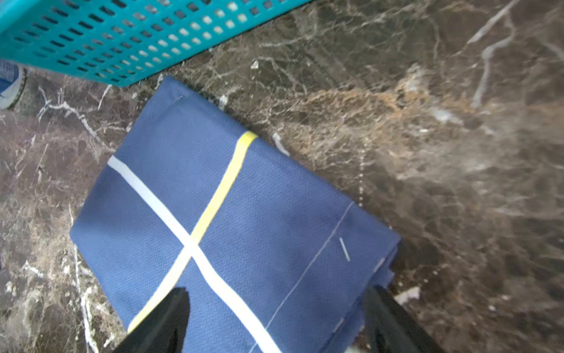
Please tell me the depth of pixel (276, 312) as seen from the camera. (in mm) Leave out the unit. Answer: 139
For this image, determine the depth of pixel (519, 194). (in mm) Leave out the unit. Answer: 114
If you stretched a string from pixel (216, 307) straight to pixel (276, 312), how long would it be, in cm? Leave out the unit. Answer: 4
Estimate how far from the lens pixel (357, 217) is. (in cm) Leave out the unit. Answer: 13
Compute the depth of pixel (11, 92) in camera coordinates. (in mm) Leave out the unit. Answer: 319
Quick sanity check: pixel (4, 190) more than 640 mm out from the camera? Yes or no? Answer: No
